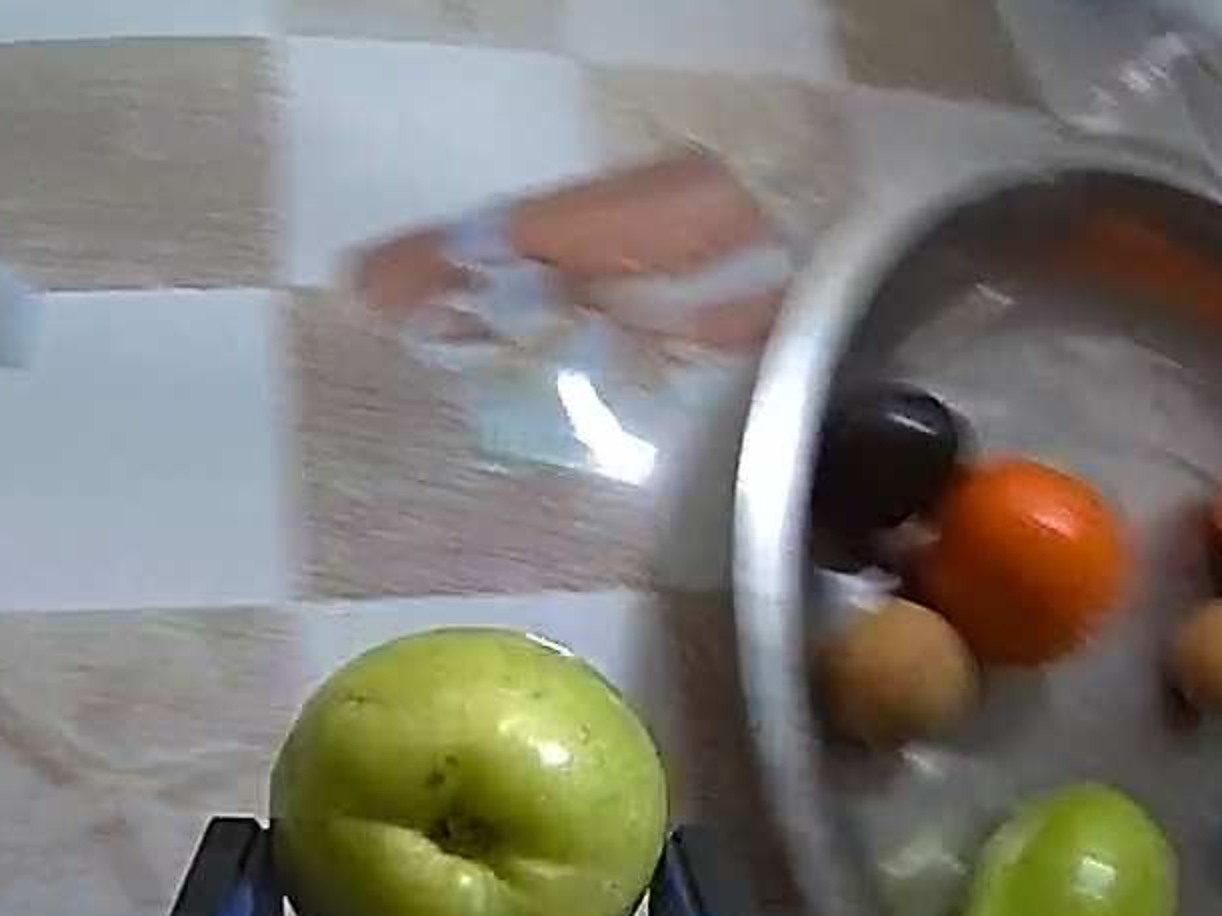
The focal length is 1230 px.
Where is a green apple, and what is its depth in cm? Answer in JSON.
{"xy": [465, 841], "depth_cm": 9.7}
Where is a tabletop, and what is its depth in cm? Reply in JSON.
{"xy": [131, 163], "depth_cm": 23.0}
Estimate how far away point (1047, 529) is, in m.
0.202
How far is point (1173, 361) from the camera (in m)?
0.264
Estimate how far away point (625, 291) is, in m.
0.241
